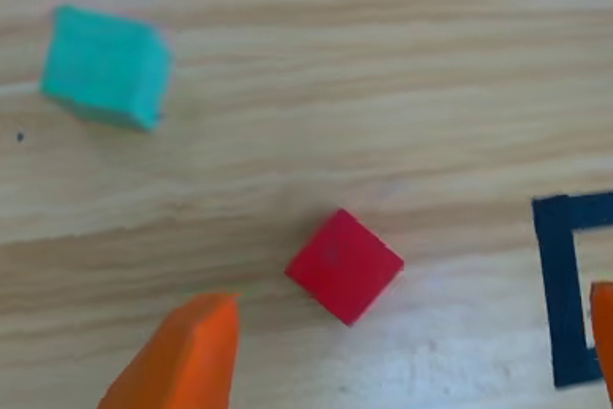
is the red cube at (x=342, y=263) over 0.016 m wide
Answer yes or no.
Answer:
Yes
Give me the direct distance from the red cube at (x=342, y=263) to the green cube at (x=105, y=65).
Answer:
0.136 m
